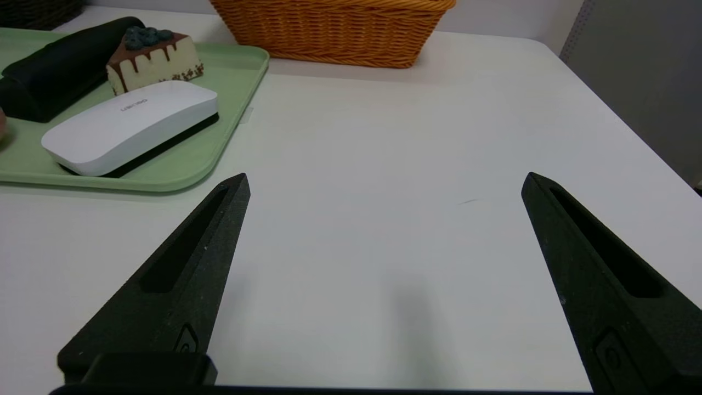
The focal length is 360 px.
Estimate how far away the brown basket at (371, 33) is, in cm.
42.9
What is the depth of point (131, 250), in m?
0.219
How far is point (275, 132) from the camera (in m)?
0.323
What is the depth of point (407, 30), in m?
0.400
